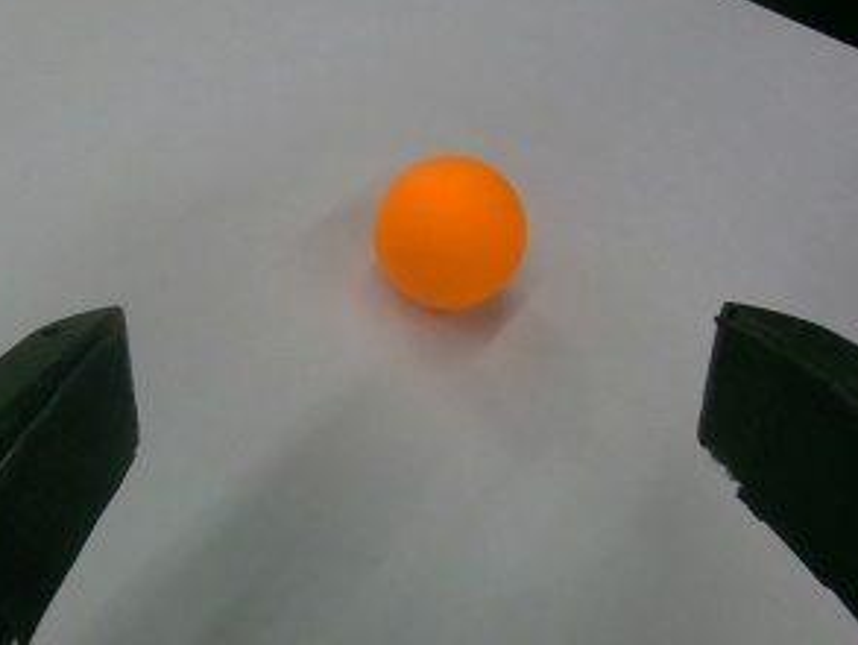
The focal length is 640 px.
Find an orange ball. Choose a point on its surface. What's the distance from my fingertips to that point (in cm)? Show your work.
Where the fingertips would meet: pixel (409, 335), depth: about 11.4 cm
Orange ball: pixel (449, 233), depth: about 15.2 cm
Ahead = object depth - fingertip depth = 15.2 - 11.4 = 3.8 cm
Right of the fingertips: about 1.3 cm
Down from the fingertips: about -2.2 cm
Straight-line distance = sqrt(ahead^2 + right^2 + down^2) = sqrt(3.8^2 + 1.3^2 + (-2.2)^2) = 4.6 cm
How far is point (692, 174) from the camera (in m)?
0.23
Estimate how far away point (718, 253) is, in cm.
20.8
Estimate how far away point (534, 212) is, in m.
0.21
